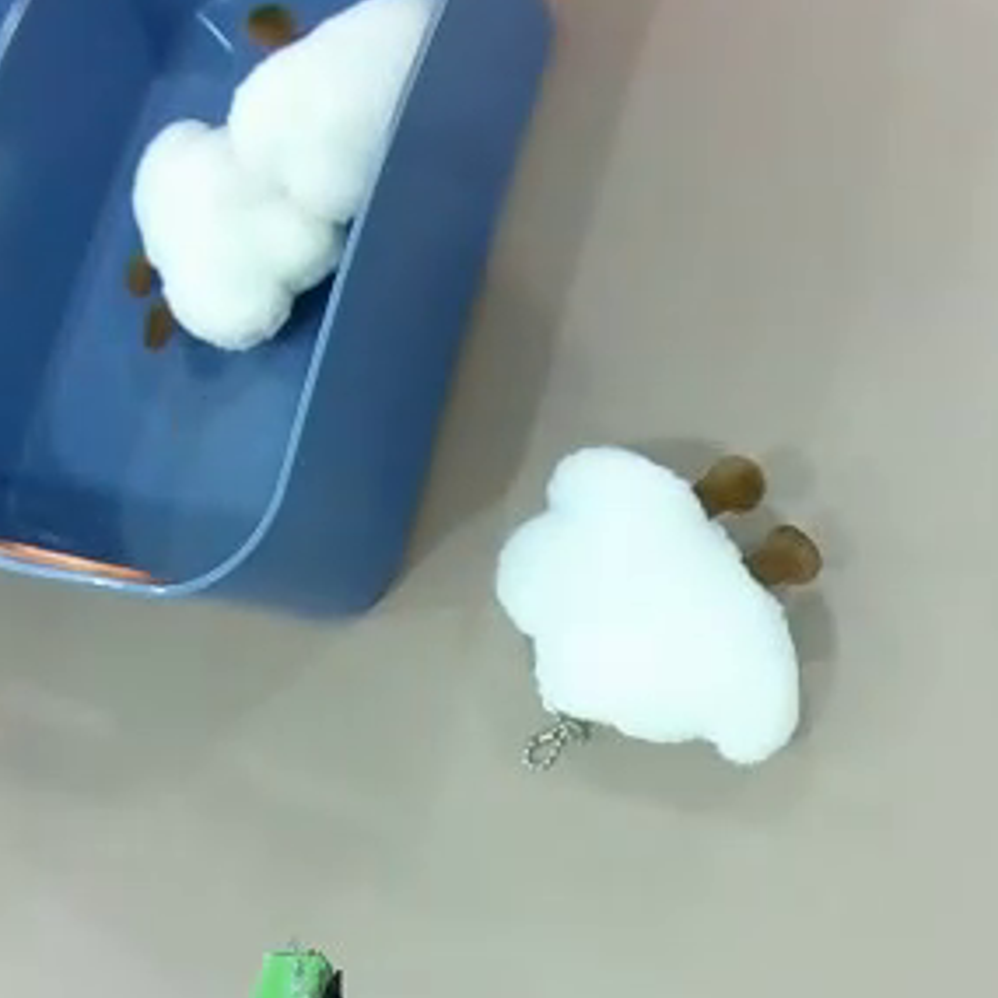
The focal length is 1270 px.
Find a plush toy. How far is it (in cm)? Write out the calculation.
Position in the image: (649, 600)
Endpoints: (502, 608), (779, 604)
Apparent size = sqrt((779 - 502)^2 + (608 - 604)^2) = 277 px
Actual size ≈ 8.5 cm
Distance = focal length * actual size / apparent size = 1270 * 8.5 / 277 = 39.0 cm
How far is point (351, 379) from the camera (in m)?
0.363
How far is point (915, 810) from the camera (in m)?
0.380
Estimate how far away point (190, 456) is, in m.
0.450
